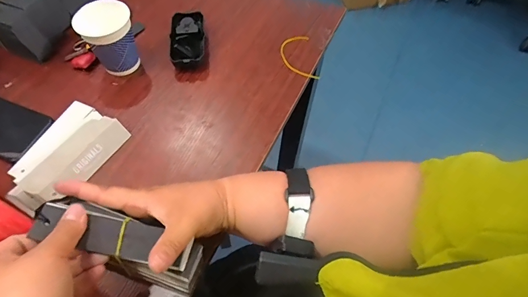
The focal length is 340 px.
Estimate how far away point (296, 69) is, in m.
0.543
